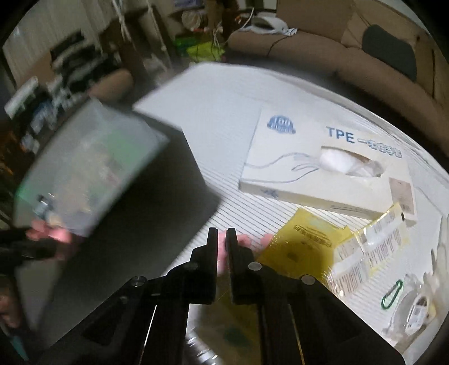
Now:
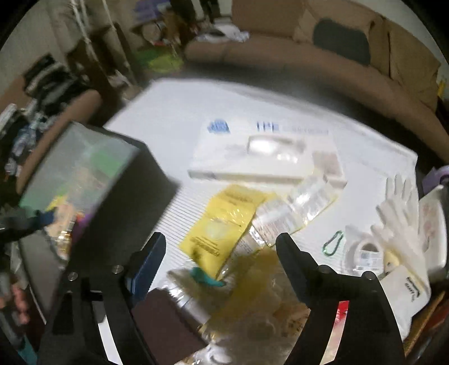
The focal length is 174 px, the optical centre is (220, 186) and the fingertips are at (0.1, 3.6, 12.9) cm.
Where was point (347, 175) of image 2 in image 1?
[417, 212]
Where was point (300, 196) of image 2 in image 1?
[375, 235]
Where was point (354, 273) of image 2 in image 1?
[402, 331]
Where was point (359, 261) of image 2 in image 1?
[411, 317]
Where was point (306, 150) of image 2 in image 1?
[383, 175]
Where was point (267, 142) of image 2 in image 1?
[340, 156]
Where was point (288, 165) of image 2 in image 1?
[364, 191]
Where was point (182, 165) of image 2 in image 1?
[230, 172]
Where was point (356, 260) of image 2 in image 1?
[409, 317]
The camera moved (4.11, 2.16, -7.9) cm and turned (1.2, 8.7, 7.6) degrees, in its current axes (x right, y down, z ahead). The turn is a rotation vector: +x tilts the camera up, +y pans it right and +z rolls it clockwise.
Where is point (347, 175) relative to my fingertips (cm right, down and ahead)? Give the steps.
Match in image 1: (417, 212)
Lens distortion: too large to triangulate
Depth by eye ≈ 24.7 cm
Right of the camera ≈ 22.5 cm
Down from the camera ≈ -2.1 cm
From the fingertips = (right, down, depth) - fingertips = (22.5, -2.1, 24.7) - (0.1, 3.6, 12.9) = (22.4, -5.7, 11.8) cm
Between the fingers? no
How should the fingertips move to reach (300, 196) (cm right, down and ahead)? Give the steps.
Match in image 1: (375, 235)
Lens distortion: too large to triangulate
Depth by eye ≈ 23.0 cm
Right of the camera ≈ 11.5 cm
Down from the camera ≈ 1.3 cm
From the fingertips = (right, down, depth) - fingertips = (11.5, 1.3, 23.0) - (0.1, 3.6, 12.9) = (11.4, -2.3, 10.1) cm
Between the fingers? no
